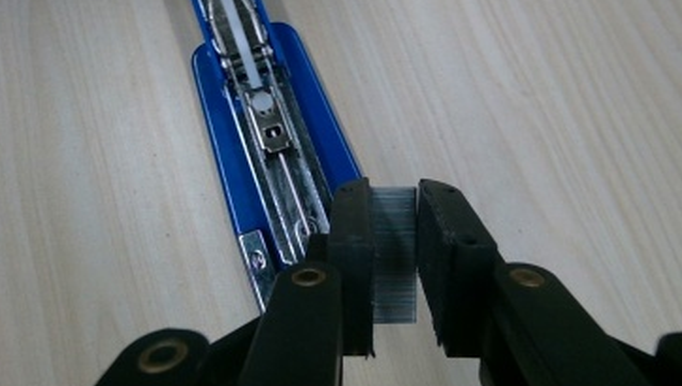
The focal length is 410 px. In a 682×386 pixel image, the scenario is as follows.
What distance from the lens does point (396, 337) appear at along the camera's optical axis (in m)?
0.171

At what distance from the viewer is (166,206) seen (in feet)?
0.580

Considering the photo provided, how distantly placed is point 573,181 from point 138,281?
0.196 meters

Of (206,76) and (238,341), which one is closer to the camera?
(238,341)

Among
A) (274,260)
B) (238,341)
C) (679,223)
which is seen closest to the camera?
(238,341)

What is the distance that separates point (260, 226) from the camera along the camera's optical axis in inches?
6.36

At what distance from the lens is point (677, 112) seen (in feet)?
0.631

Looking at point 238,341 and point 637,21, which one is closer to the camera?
point 238,341

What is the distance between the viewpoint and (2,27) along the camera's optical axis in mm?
188

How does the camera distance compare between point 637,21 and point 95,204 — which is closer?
point 95,204

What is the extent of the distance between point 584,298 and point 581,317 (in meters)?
0.140

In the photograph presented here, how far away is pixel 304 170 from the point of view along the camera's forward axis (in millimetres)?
160

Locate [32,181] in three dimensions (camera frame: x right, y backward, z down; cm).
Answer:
(-12.9, -17.7, -0.5)

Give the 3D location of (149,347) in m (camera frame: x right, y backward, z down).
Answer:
(-0.027, -0.059, 0.022)

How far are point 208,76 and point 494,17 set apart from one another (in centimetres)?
13.9

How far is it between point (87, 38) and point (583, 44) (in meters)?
0.235

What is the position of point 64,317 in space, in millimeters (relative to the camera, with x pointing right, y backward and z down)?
(-110, -168, 50)

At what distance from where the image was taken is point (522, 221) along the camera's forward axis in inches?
7.11

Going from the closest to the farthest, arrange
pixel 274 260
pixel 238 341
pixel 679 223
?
pixel 238 341 < pixel 274 260 < pixel 679 223

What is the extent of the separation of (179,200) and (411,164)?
10.2cm

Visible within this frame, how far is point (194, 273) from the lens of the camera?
172 millimetres

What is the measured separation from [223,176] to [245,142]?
18 millimetres

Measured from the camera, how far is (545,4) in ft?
0.654
